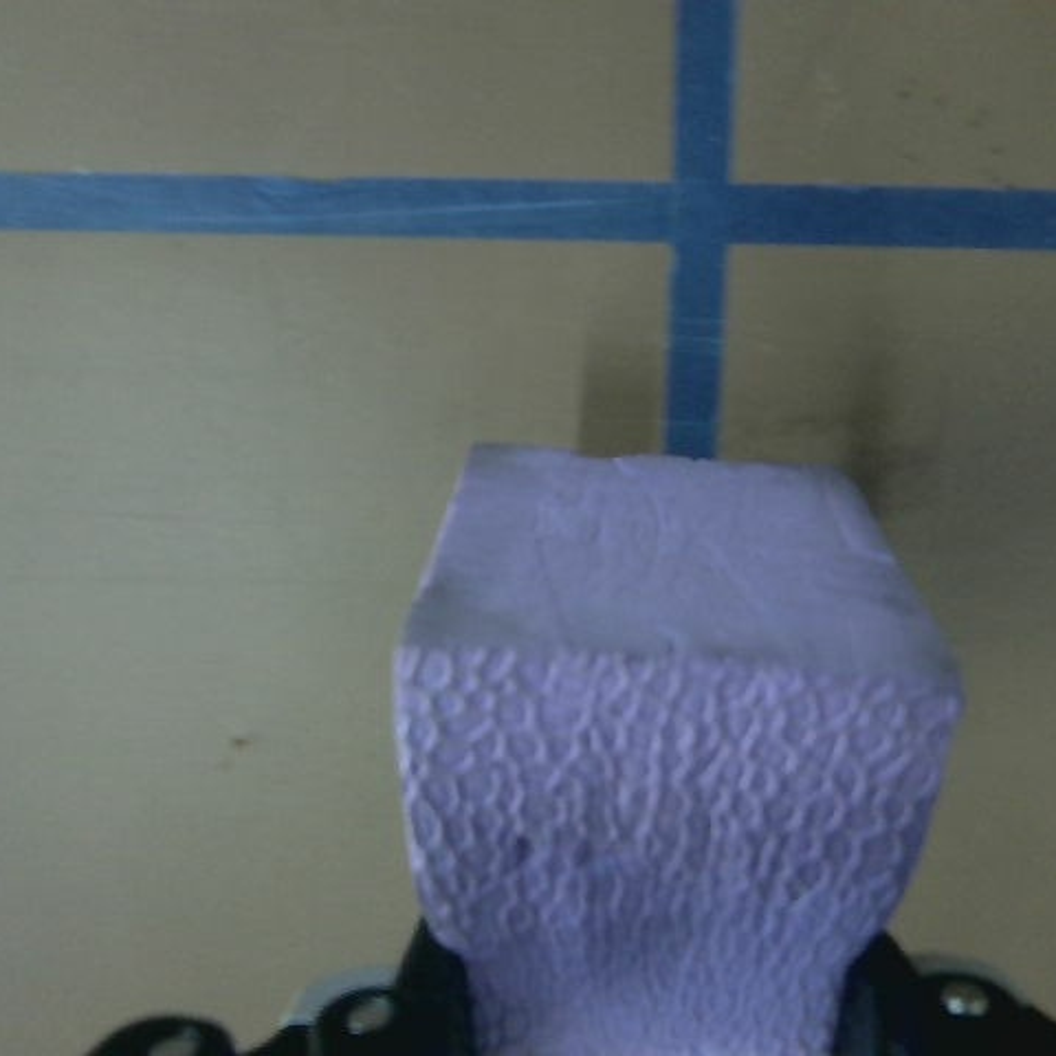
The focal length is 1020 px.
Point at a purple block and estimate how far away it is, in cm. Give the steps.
Position in the image: (680, 698)
Edges: (401, 751), (944, 751)
Apparent size = 944 - 401 = 543 px
Actual size ≈ 6.0 cm
Distance from the camera = focal length * actual size / apparent size = 1020 * 6.0 / 543 = 11.3 cm
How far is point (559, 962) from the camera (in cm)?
12.3
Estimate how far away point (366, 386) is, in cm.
18.8
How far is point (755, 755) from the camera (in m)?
0.112
